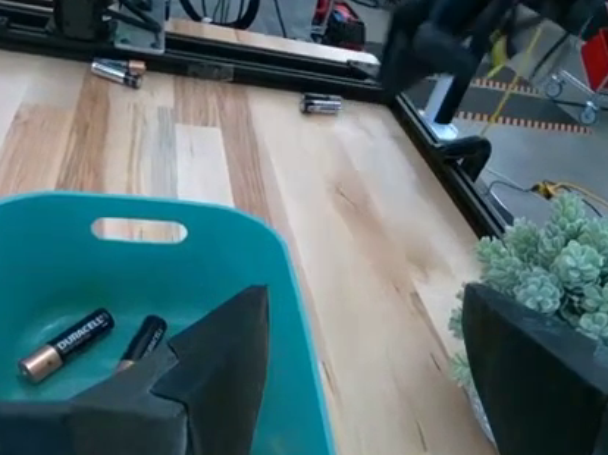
(1) Tell me how much farther the gripper must advance to line up with the small black cylindrical battery at <150, 333>. (Unit: inches) Just the number.
Solution: 5.0
(2) L/R offset to the small green plant at <591, 272> from the tips? (Unit: inches)
Solution: right: 4.4
(3) which way in the cam pic up or down so the jaws face the copper-topped Duracell battery at <44, 361>
Solution: down
(4) How deep is the small green plant at <591, 272> relative to the fingertips, in the gripper's pointing direction? (Unit: inches) Just the number.
Solution: 3.9
